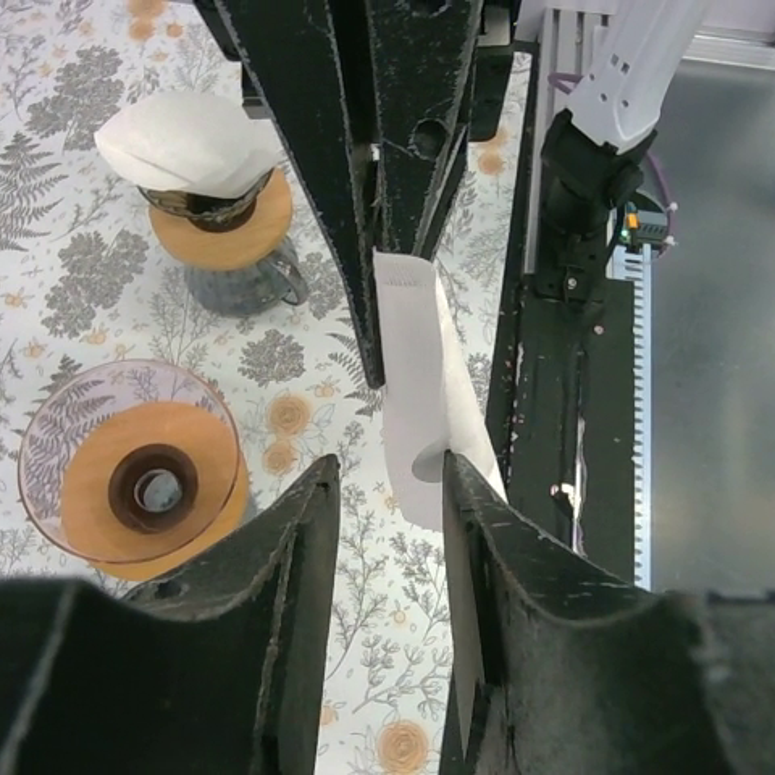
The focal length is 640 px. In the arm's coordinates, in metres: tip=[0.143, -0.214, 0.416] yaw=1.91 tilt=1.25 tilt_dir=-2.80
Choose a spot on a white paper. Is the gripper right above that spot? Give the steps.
White paper: at (178, 141)
Going straight down, the gripper lands at: (401, 595)
Gap right in the image ≈ -0.162 m
Gap up in the image ≈ 0.308 m
Image right, in the arm's axes = (cos(yaw), sin(yaw)) = (cos(1.91), sin(1.91)) = (-0.333, 0.943)
Image up, in the arm's axes = (-sin(yaw), cos(yaw)) = (-0.943, -0.333)
Move = gap right · image right + gap up · image up = -0.162 · (-0.333, 0.943) + 0.308 · (-0.943, -0.333) = (-0.236, -0.255) m
Target = tip + move = (0.143, -0.214) + (-0.236, -0.255) = (-0.093, -0.469) m
Length of the move = √((-0.236)² + (-0.255)²) = 0.347 m
Lined up (within 0.02 m)? 0.347 ≥ 0.02, so no
